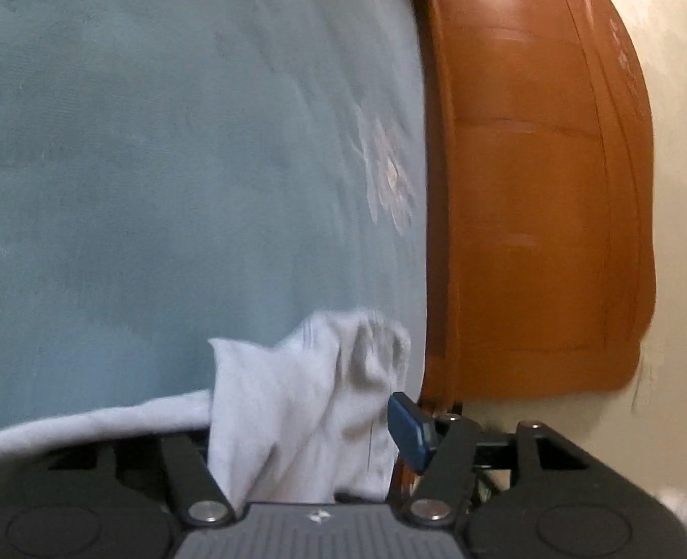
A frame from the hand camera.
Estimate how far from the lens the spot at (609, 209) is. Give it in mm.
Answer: 691 mm.
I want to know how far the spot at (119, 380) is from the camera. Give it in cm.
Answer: 10.0 cm.
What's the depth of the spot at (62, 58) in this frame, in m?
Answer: 0.070 m.
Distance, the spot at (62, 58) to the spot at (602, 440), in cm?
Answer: 118.8 cm.
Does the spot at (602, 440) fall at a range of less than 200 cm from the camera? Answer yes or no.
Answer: Yes.
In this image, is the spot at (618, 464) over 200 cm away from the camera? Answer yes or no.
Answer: No.
